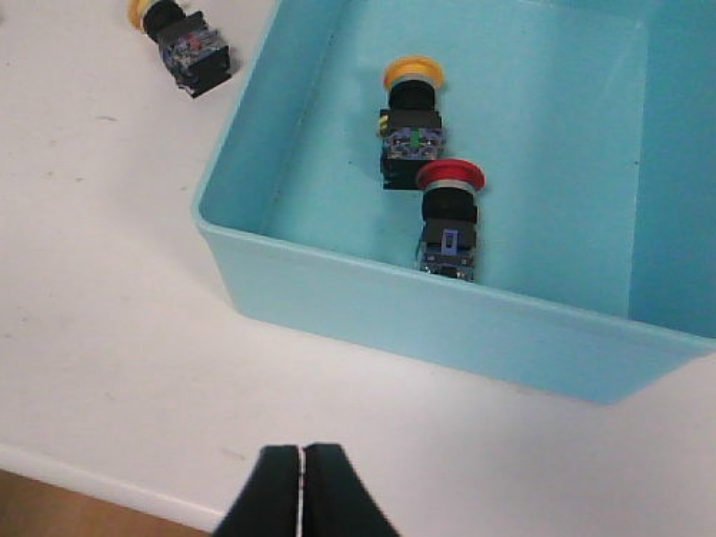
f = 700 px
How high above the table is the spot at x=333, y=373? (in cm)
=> 0.0
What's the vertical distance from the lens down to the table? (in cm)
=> 37.1
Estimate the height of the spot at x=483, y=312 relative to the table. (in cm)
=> 8.4
